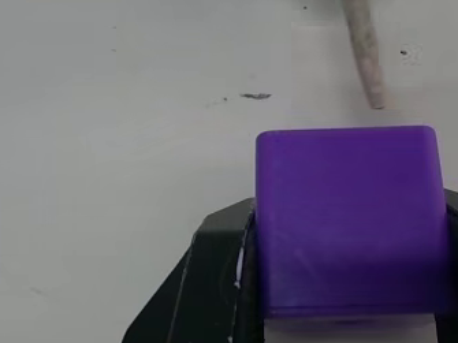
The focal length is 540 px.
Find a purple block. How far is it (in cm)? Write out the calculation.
Location: (350, 223)
Endpoints: (257, 226), (447, 218)
Apparent size = √((447 - 257)² + (226 - 218)²) = 190 px
True size ≈ 2.8 cm
Depth = focal length · true size / apparent size = 540 · 2.8 / 190 = 8.0 cm
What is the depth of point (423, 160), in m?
0.082
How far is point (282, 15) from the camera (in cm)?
12.3
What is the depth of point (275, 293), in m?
0.077
